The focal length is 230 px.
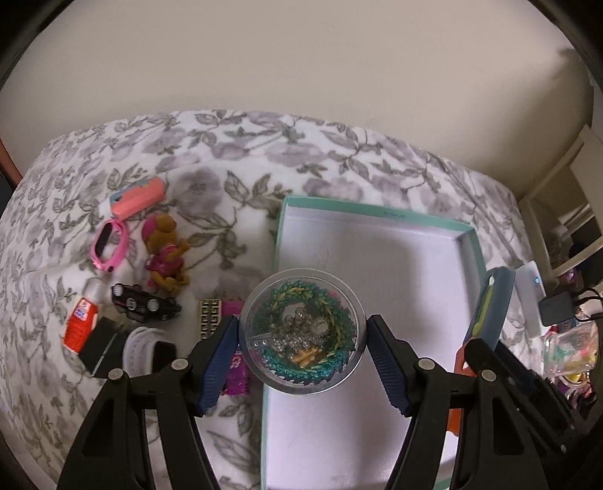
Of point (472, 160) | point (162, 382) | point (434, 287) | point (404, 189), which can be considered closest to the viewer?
point (162, 382)

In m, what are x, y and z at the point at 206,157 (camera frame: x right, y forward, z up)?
(-0.125, 0.268, 0.135)

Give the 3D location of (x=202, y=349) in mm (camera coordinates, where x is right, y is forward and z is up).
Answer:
(-41, 84, -38)

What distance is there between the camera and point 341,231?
0.235 meters

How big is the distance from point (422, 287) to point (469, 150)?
32.2cm

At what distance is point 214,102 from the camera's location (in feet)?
1.051

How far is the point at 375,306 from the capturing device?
20.6 centimetres

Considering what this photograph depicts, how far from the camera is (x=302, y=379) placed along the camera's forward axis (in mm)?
112

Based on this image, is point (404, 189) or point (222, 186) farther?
point (404, 189)

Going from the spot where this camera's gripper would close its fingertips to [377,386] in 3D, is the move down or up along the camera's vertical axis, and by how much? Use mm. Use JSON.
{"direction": "down", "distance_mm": 78}

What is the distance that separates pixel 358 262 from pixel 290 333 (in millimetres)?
127

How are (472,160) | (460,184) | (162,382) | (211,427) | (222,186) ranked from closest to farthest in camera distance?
(162,382) → (211,427) → (222,186) → (460,184) → (472,160)

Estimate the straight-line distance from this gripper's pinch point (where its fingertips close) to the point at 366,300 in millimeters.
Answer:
98

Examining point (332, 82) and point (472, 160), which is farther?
point (472, 160)

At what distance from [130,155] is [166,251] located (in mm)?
231

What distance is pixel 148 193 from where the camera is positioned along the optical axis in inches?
8.38

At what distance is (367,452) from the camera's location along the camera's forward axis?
0.482 feet

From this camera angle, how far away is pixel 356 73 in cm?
25.8

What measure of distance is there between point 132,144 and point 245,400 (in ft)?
1.352

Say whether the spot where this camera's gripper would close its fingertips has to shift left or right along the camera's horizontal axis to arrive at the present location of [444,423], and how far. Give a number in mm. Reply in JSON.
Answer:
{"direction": "right", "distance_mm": 42}

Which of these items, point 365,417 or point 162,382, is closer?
point 162,382

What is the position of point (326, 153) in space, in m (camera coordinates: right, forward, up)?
(0.035, 0.288, 0.143)

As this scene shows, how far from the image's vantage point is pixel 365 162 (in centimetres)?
29.0

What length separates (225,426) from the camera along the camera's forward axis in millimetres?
151

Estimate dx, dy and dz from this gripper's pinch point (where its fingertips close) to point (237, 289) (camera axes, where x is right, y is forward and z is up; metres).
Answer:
(-0.057, 0.073, 0.008)

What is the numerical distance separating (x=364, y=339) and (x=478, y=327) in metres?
0.100

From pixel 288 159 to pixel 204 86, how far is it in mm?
229
